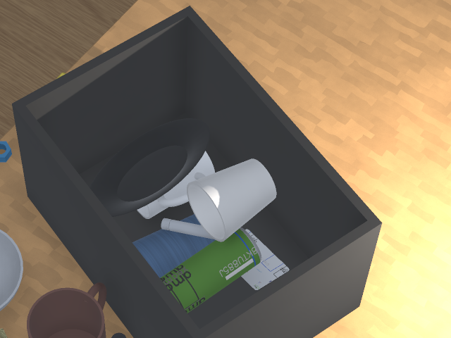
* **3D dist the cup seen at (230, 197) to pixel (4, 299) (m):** 0.33
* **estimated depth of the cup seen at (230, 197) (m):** 1.64
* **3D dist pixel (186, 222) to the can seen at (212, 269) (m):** 0.12
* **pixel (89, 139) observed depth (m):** 1.81
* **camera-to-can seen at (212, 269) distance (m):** 1.65
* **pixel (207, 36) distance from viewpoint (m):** 1.72
